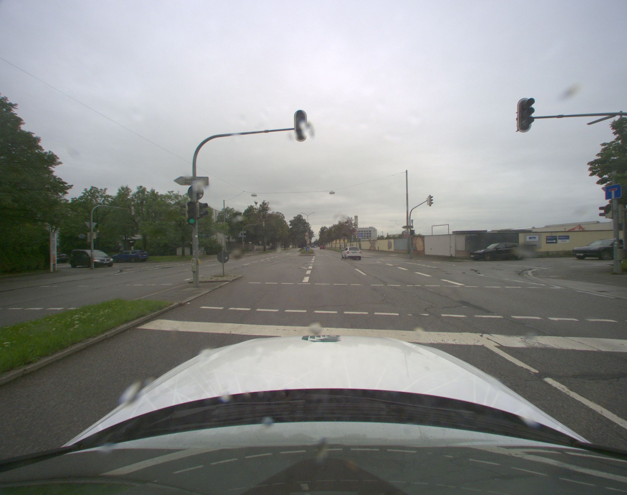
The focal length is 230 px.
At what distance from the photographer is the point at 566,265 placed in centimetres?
1573

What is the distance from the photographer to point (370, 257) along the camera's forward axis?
96.4 ft

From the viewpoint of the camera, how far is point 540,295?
7.04 meters

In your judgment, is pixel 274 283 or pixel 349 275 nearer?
pixel 274 283

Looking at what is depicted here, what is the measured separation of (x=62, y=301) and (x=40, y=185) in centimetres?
1331

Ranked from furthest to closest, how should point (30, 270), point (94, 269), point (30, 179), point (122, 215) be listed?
point (122, 215) > point (94, 269) > point (30, 270) > point (30, 179)

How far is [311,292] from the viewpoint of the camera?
751 centimetres

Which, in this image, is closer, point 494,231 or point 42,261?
point 42,261

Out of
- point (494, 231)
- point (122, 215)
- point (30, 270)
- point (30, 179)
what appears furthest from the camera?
point (122, 215)

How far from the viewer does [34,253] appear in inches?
629

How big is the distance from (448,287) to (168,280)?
1279 centimetres

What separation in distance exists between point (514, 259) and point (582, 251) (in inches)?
191

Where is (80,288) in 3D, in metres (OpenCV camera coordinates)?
(-10.57, 1.86, 10.43)

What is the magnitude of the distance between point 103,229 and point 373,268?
4045 centimetres

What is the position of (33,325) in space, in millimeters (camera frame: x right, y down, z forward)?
(-4875, 1348, 4015)

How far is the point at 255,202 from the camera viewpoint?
201ft

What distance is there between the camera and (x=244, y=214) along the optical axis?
76.0 metres

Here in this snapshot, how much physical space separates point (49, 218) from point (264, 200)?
4807 centimetres

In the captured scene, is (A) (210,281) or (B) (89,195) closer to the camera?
(A) (210,281)

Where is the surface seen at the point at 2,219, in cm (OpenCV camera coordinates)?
(-1962, -164, 1461)

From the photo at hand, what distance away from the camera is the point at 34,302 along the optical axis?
7.53 meters

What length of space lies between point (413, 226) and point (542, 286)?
59.8 feet

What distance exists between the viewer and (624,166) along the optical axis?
1088 cm
